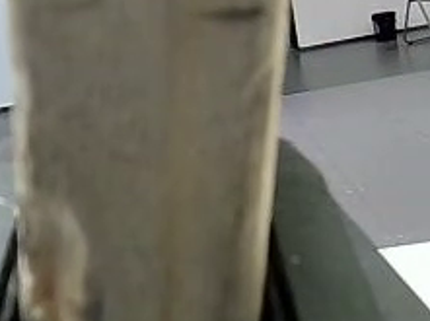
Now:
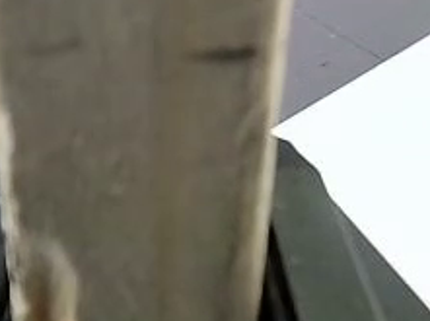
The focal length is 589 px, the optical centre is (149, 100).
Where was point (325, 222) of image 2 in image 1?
on the gripper
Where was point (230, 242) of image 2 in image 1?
on the gripper
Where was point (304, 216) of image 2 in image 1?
on the gripper
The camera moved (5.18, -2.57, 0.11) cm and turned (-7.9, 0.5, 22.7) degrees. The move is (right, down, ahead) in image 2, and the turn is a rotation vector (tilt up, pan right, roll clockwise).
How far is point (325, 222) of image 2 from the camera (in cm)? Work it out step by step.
Same point in image 1: it moves with the camera, so can't triangulate
Estimated depth ~ 6.7 cm
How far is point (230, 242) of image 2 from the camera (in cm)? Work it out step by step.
Same point in image 1: it moves with the camera, so can't triangulate
Estimated depth ~ 5.9 cm
